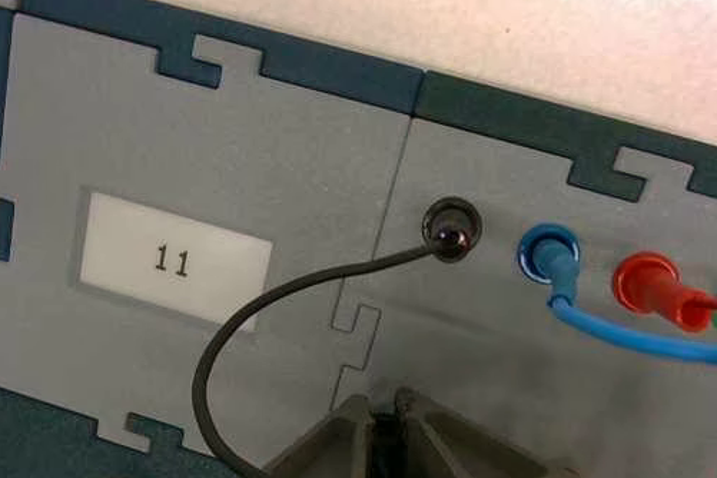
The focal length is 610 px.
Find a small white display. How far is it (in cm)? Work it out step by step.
Pixel: (162, 258)
Edge pixels: (158, 304), (183, 217)
Size in pixels = sqrt((183 - 158)**2 + (304 - 217)**2) = 91 px
Actual size ~ 2.4 cm
Depth = focal length * actual size / size in pixels = 610 * 2.4 / 91 = 16.1 cm
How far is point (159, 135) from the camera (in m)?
0.149
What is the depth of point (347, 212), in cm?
14.7
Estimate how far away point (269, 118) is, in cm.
14.4
